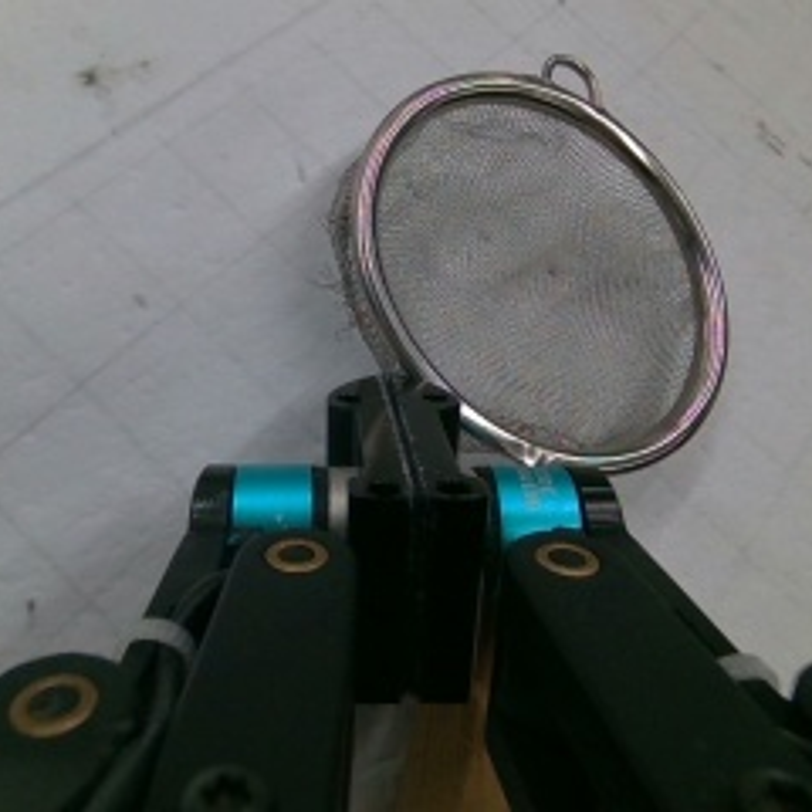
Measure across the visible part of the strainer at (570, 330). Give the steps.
Physical size ≈ 6.8 cm
Endpoints: (400, 103), (664, 455)
Apparent size = √((664 - 400)² + (455 - 103)²) = 440 px
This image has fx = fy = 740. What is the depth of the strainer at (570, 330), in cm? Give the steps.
Distance from the camera = focal length · physical size / apparent size = 740 · 6.8 / 440 = 11.4 cm
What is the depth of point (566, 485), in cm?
8.3
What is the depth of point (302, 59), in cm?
14.1
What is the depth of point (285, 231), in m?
0.126
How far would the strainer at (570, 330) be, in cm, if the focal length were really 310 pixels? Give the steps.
Distance from the camera = focal length · physical size / apparent size = 310 · 6.8 / 440 = 4.8 cm
